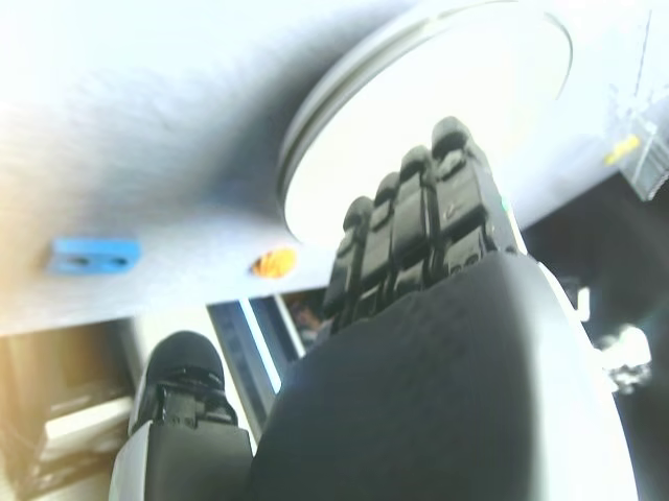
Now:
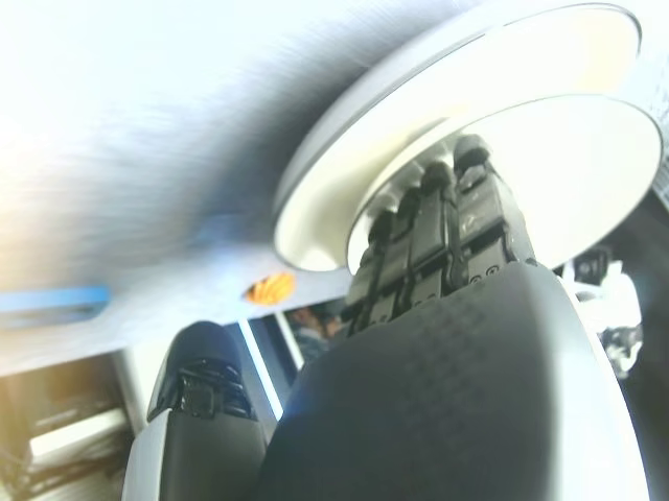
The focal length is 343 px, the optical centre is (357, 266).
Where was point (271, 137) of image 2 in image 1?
[275, 110]
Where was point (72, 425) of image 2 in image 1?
[85, 410]
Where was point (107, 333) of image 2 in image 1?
[132, 294]
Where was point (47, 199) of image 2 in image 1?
[107, 153]
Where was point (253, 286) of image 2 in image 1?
[259, 259]
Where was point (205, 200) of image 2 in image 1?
[222, 164]
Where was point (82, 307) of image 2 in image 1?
[120, 258]
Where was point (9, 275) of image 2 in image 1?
[68, 220]
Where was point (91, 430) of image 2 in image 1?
[103, 416]
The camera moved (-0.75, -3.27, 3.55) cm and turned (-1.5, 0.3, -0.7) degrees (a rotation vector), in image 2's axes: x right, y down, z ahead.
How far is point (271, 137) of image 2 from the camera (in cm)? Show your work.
Match in image 1: (275, 110)
Lens distortion: small
Without the rotation = (275, 110) rotated by (1.5, -0.3, 0.7) degrees = (274, 98)
Disparity in y = 98 - 137 = -39 px
Pixels from centre = 98 - 266 = -168 px
Depth = (focal length × move down - pixels from centre × move ahead) / disparity = (343 × (-3.27) - (-168) × 3.55) / (-39) = (-1121.61 - (-596.4)) / (-39) = -525.21 / (-39) = 13.5 cm
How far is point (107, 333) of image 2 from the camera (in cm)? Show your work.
Match in image 1: (132, 294)
Lens distortion: small
Without the rotation = (132, 294) rotated by (1.5, -0.3, 0.7) degrees = (130, 282)
Disparity in y = 282 - 333 = -51 px
Pixels from centre = 282 - 266 = 16 px
Depth = (focal length × move down - pixels from centre × move ahead) / disparity = (343 × (-3.27) - 16 × 3.55) / (-51) = (-1121.61 - 56.8) / (-51) = -1178.41 / (-51) = 23.1 cm
